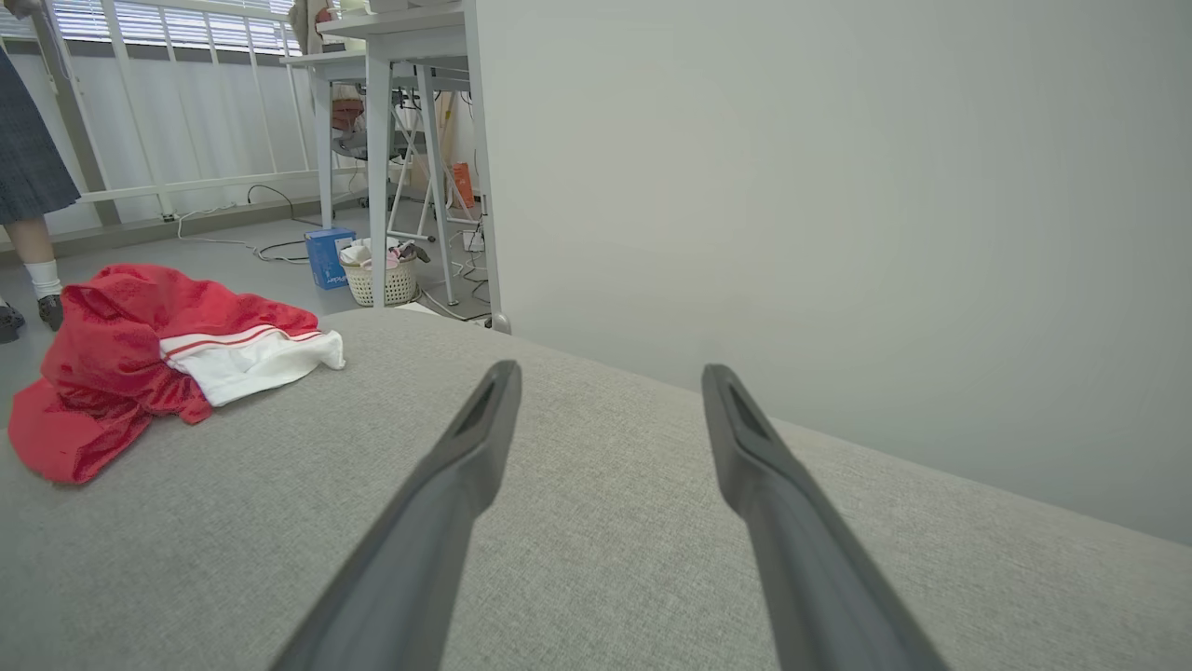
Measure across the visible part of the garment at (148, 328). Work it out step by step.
True size ≈ 12.8 cm
Edges: (120, 264), (190, 422)
Apparent size = √((190 − 120)² + (422 − 264)²) = 173 px
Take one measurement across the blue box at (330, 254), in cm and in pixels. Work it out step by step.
True size ≈ 21.7 cm
Edges: (330, 228), (330, 288)
Apparent size = 288 − 228 = 60 px
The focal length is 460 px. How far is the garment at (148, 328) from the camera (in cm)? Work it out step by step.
Depth = focal length × true size ÷ apparent size = 460 × 12.8 ÷ 173 = 34.0 cm
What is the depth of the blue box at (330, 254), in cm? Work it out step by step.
Depth = focal length × true size ÷ apparent size = 460 × 21.7 ÷ 60 = 166.4 cm
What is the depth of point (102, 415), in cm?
32.4
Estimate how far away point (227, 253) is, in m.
2.14
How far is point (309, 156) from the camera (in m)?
2.81
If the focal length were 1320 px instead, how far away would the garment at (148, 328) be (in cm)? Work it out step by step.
Depth = focal length × true size ÷ apparent size = 1320 × 12.8 ÷ 173 = 97.7 cm
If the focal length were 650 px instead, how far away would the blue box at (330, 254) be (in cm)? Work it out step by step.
Depth = focal length × true size ÷ apparent size = 650 × 21.7 ÷ 60 = 235.1 cm
